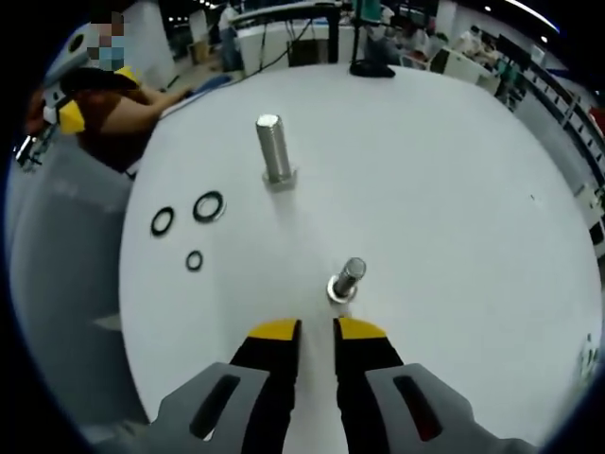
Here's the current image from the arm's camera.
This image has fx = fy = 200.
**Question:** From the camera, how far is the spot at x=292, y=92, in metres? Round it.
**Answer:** Close to 0.28 metres.

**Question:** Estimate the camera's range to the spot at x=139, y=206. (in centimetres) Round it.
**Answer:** Roughly 18 centimetres from the viewpoint.

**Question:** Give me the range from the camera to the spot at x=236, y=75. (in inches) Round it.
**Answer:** Estimated at 86 inches.

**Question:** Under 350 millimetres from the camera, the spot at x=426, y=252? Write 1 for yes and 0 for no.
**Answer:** 1

